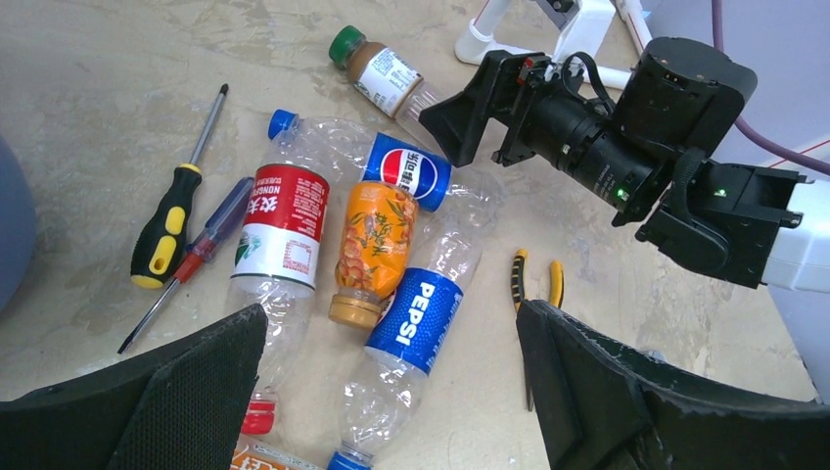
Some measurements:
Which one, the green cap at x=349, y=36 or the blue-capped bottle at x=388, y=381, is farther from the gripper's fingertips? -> The green cap
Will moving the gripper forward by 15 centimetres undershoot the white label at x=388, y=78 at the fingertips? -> Yes
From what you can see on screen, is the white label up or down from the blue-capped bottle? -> Up
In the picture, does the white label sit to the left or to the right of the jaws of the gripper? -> Left
